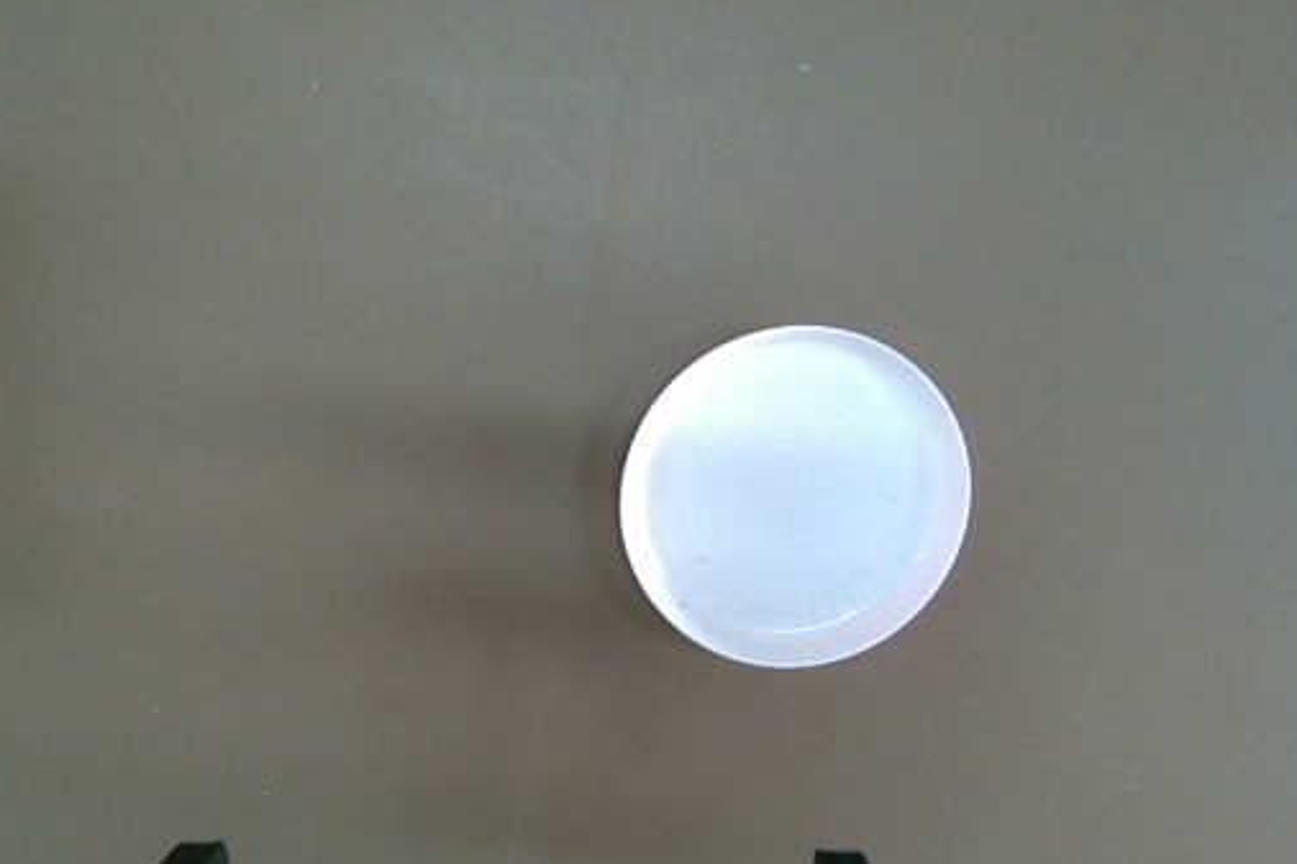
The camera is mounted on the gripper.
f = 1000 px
Query: Is the white plate small enough across to fit a 40 centimetres opening? Write 1 for yes and 0 for no.
Result: 1
Query: How far is the white plate from where the picture was taken?
Result: 53.7 centimetres
